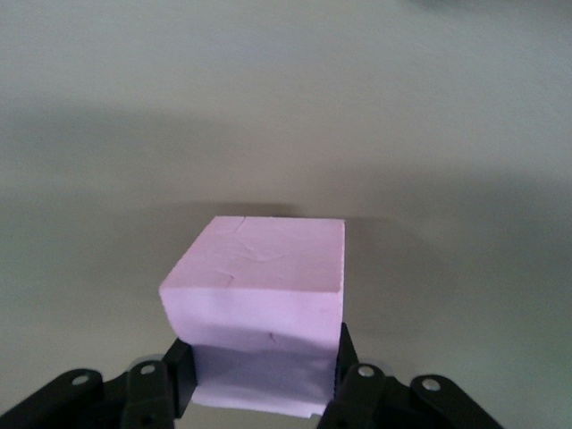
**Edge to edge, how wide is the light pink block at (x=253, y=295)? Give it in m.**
Approx. 0.060 m.

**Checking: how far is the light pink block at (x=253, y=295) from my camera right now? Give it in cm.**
Approx. 11.3 cm.

